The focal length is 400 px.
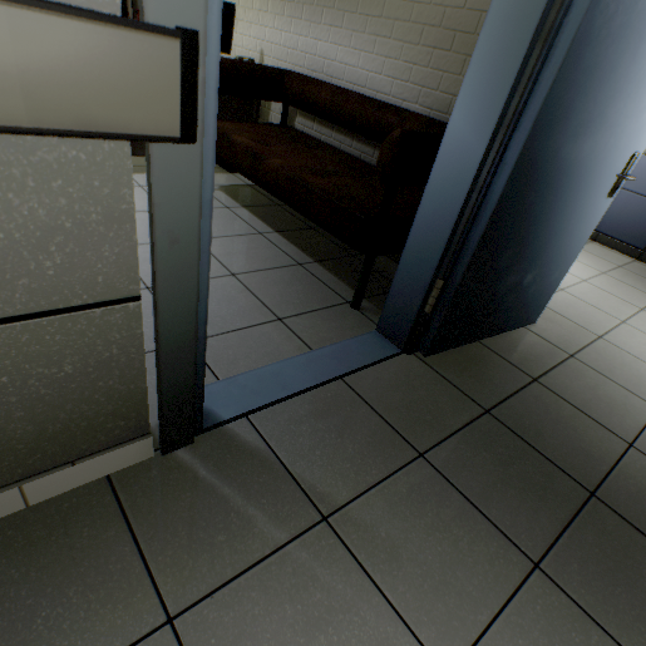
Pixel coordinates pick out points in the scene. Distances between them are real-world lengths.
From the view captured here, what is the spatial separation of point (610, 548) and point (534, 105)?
5.20 ft

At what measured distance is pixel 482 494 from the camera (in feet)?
4.76

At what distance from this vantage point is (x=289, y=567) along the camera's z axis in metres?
1.10

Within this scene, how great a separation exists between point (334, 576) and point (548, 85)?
1730mm

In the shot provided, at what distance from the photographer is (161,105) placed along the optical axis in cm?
76

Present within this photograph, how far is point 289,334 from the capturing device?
2.04 meters

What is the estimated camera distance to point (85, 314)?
0.93 meters

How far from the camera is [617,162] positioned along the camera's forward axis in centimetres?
202

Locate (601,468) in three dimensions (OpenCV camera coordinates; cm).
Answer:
(120, 63, 170)

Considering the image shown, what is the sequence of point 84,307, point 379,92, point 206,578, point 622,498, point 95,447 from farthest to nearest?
point 379,92 > point 622,498 > point 95,447 > point 206,578 > point 84,307

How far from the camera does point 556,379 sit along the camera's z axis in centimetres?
221

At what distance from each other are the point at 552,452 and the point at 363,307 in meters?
1.22

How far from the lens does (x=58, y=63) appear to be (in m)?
0.64

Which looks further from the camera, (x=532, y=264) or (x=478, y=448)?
(x=532, y=264)

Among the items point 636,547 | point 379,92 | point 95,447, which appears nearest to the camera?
point 95,447

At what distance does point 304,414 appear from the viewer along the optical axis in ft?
5.25

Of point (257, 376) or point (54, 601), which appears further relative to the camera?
point (257, 376)

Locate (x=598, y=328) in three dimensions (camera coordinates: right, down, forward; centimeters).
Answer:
(198, 5, 290)

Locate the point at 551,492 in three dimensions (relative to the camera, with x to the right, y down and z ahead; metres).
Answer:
(0.89, 0.67, 1.53)

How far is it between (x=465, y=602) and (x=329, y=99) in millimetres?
3194

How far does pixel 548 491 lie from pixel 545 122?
1.39m

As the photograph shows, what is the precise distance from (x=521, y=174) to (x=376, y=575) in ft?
5.03

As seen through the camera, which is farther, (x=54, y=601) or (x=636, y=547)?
(x=636, y=547)
